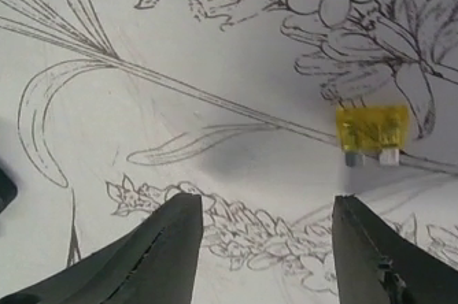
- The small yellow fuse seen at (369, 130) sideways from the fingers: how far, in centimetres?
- Roughly 3.1 centimeters to the right for the small yellow fuse seen at (369, 130).
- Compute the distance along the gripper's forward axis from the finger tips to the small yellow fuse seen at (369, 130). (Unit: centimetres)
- I'd say 1.2 centimeters.
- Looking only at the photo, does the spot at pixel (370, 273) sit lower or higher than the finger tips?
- In the photo, the spot at pixel (370, 273) appears lower than the finger tips.
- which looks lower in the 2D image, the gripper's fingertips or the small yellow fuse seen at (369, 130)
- In the 2D image, the gripper's fingertips appear lower than the small yellow fuse seen at (369, 130).
